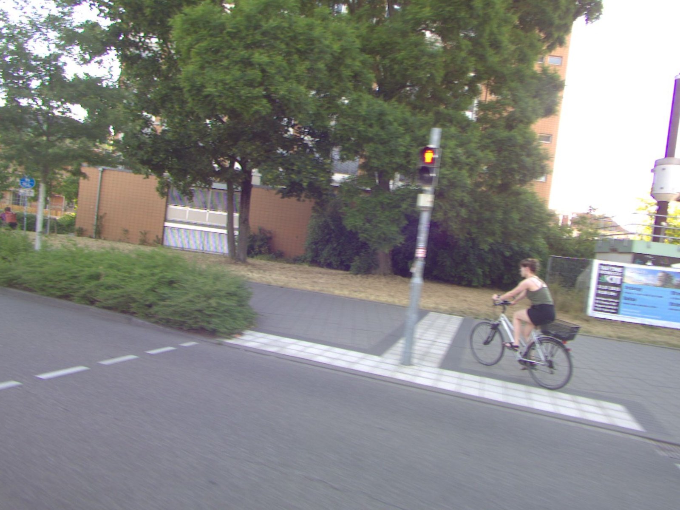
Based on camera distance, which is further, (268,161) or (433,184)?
(268,161)

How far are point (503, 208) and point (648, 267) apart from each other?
15.2 ft

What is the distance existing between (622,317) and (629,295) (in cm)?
69

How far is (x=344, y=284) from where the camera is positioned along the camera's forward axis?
609 inches

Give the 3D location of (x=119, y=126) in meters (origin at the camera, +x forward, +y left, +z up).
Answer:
(9.37, 4.80, 2.71)

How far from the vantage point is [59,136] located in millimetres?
9654

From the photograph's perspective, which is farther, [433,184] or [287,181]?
[287,181]

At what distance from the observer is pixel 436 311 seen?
1192 cm

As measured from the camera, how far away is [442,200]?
13.0 meters

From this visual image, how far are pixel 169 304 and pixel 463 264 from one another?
16.1 metres

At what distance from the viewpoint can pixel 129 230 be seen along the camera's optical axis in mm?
29580

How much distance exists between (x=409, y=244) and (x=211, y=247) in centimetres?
1410

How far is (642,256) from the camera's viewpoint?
44.0ft

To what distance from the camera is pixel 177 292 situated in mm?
7308

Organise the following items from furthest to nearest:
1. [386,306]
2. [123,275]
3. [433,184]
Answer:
[386,306] > [123,275] > [433,184]

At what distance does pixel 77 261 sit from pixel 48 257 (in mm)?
980

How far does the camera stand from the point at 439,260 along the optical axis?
68.3 feet

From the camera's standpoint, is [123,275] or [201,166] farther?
[201,166]

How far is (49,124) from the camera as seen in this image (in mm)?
9510

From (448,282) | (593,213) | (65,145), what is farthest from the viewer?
(593,213)

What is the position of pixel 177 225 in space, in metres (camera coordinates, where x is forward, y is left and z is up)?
(29.31, 11.15, 1.94)

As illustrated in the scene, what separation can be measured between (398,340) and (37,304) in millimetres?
6814

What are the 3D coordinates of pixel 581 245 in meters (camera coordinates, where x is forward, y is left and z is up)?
(23.32, -13.64, 0.53)
